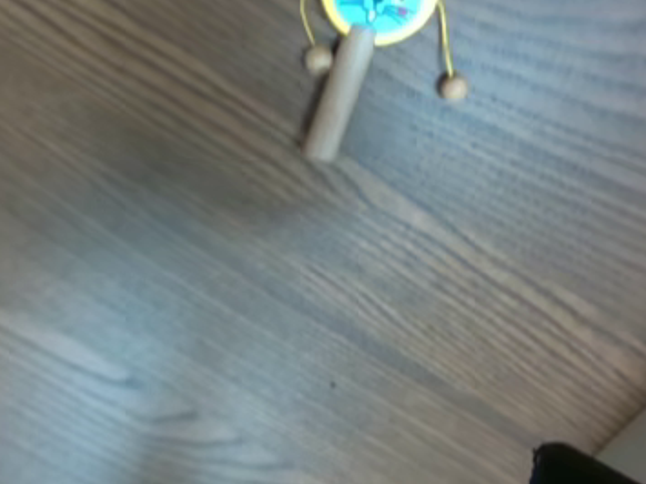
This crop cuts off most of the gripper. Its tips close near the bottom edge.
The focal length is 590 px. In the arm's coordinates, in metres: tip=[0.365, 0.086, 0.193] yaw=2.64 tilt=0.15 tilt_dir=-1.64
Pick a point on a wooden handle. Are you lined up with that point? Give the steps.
Wooden handle: at (344, 80)
Where the gripper would land: (267, 192)
Error right in the picture ≈ 0.032 m
Error up in the picture ≈ 0.053 m
Picture right, in the arm's axes = (cos(yaw), sin(yaw)) = (cos(2.64), sin(2.64)) = (-0.877, 0.481)
Picture up, in the arm's axes = (-sin(yaw), cos(yaw)) = (-0.481, -0.877)
Move = error right * picture right + error up * picture up = 0.032 * (-0.877, 0.481) + 0.053 * (-0.481, -0.877) = (-0.054, -0.031) m
Goal = tip + move = (0.365, 0.086) + (-0.054, -0.031) = (0.311, 0.055) m
Length of the move = sqrt((-0.054)^2 + (-0.031)^2) = 0.062 m
Lined up (within 0.02 m)? 0.062 >= 0.02, so no
